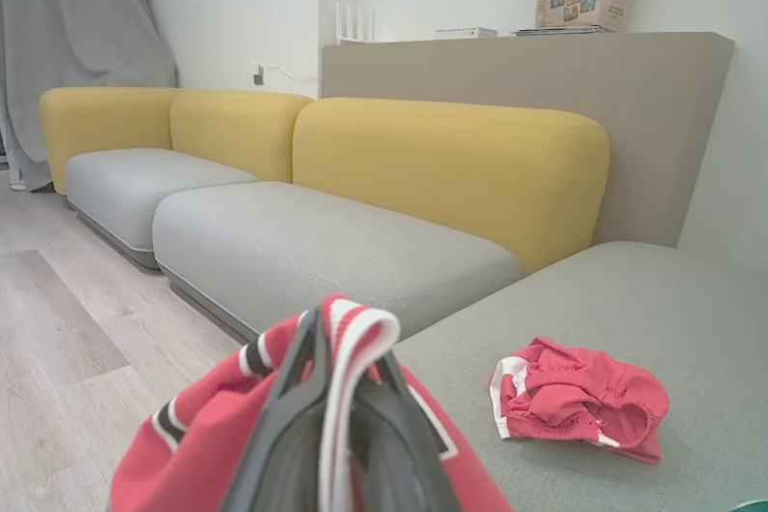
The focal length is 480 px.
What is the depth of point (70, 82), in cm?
293.4
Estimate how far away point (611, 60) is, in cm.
127.5
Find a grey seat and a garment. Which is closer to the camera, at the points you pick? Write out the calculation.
Grey seat: at (266, 245), depth ≈ 119.8 cm
Garment: at (568, 395), depth ≈ 48.5 cm
Depths: 48.5 < 119.8
Closer: garment
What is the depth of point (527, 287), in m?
0.937
